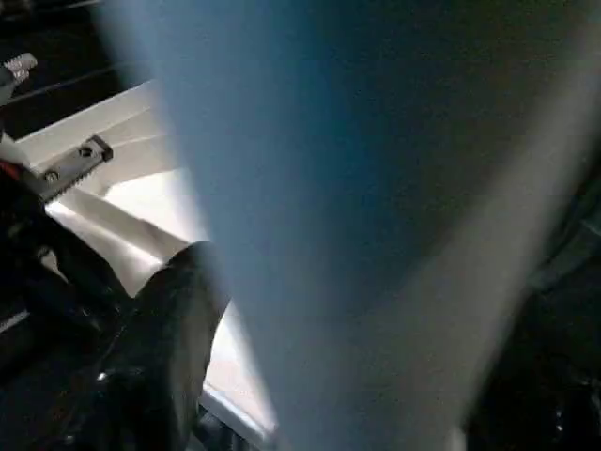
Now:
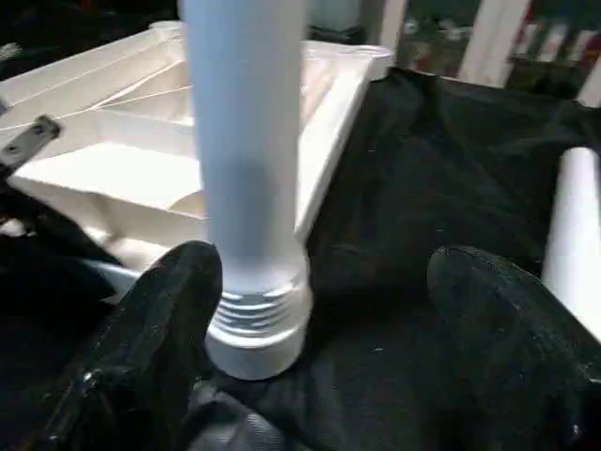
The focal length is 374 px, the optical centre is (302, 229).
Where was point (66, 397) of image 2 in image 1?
on the gripper
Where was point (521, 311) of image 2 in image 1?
on the gripper
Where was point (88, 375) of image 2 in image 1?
on the gripper
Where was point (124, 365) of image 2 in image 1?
on the gripper
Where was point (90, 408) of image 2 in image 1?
on the gripper
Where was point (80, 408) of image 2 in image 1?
on the gripper
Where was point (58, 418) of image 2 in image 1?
on the gripper
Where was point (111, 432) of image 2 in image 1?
on the gripper
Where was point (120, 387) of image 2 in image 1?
on the gripper
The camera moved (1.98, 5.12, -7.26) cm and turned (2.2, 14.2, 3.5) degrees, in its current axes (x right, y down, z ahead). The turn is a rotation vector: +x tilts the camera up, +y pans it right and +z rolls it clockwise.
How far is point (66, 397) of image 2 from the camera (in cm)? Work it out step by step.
In image 1: it moves with the camera, so can't triangulate
Depth ~ 5.2 cm
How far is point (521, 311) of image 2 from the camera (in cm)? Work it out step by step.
In image 1: it moves with the camera, so can't triangulate
Depth ~ 7.1 cm
